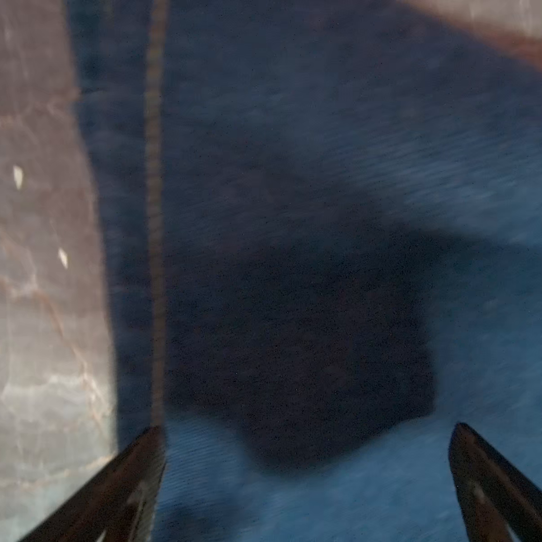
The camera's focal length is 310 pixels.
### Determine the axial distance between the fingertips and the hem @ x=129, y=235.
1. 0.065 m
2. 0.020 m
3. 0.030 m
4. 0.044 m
4

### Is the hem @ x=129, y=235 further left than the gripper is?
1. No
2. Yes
2

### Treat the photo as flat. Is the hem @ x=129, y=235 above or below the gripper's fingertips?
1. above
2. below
1

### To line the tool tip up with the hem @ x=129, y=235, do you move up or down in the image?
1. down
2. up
2

